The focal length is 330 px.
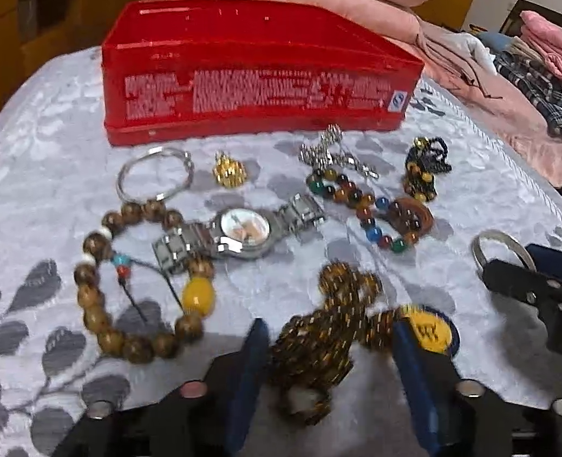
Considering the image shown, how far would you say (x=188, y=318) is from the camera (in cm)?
11.8

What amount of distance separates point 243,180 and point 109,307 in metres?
0.104

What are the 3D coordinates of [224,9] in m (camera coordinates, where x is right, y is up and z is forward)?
(-0.078, 0.264, 0.338)

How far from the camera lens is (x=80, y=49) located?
66.50 inches

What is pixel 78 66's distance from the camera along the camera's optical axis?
0.978 ft

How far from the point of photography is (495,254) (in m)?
0.183

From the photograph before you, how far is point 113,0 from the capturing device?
184.6cm

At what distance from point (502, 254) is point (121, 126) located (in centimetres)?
26.2

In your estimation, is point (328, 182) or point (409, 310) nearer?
point (409, 310)

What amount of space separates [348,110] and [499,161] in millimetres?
177

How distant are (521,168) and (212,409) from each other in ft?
1.208

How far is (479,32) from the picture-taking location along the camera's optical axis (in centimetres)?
172.9

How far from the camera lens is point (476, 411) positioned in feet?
0.185

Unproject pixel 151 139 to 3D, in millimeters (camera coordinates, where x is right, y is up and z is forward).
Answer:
(-87, 58, 205)

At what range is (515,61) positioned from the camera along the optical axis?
942mm

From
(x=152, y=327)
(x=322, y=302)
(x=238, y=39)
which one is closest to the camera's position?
(x=152, y=327)

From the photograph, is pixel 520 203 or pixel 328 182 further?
pixel 520 203

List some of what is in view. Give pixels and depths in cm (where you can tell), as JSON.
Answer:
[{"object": "watch", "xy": [240, 232], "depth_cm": 15.3}, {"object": "bead bracelet", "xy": [142, 283]}]
